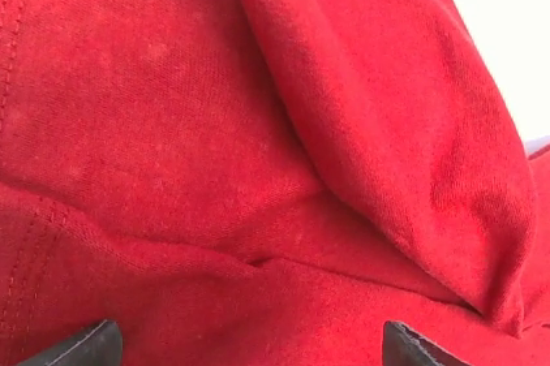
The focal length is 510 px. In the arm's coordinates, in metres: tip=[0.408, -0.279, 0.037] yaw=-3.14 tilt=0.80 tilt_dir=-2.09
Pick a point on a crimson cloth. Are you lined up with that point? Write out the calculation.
Crimson cloth: pixel (235, 145)
Going straight down, the gripper lands at: (224, 314)
Gap right in the image ≈ 0.002 m
Gap up in the image ≈ 0.054 m
Image right, in the arm's axes = (cos(yaw), sin(yaw)) = (cos(-3.14), sin(-3.14)) = (-1.000, -0.002)
Image up, in the arm's axes = (-sin(yaw), cos(yaw)) = (0.002, -1.000)
Move = gap right × image right + gap up × image up = 0.002 × (-1.000, -0.002) + 0.054 × (0.002, -1.000) = (-0.002, -0.054) m
Goal = tip + move = (0.408, -0.279) + (-0.002, -0.054) = (0.406, -0.333) m
Length of the move = √((-0.002)² + (-0.054)²) = 0.054 m
Lined up (within 0.02 m)? 0.054 ≥ 0.02, so no
